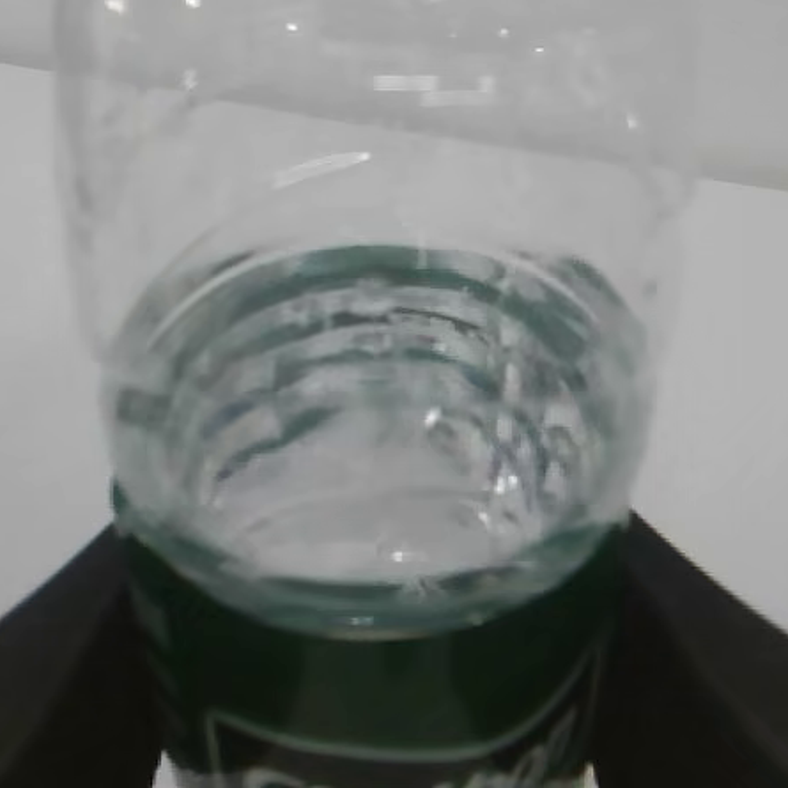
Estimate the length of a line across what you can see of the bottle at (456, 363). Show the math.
Real size ≈ 22.1 cm
Opposite edges: (101, 363), (654, 363)
Apparent size = 654 - 101 = 553 px
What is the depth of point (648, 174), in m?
0.452
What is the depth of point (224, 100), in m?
0.493
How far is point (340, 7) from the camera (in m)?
0.467
